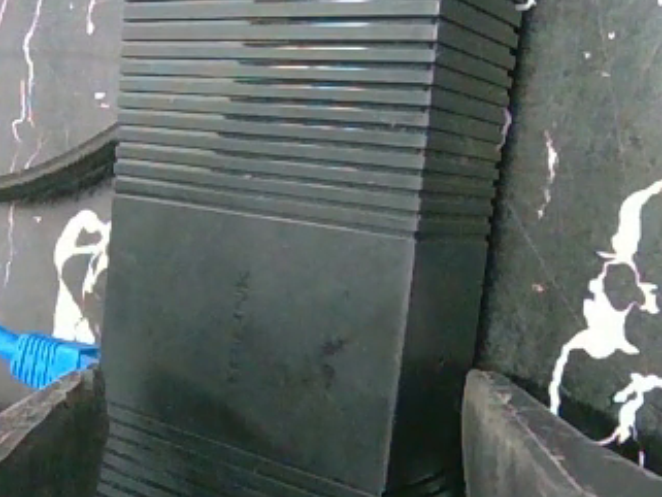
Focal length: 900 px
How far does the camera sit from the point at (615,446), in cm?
13.9

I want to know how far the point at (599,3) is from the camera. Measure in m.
0.143

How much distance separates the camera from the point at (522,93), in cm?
15.1

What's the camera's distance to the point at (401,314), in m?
0.132

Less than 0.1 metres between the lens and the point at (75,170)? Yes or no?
no

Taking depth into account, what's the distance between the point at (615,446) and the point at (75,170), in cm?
13.7

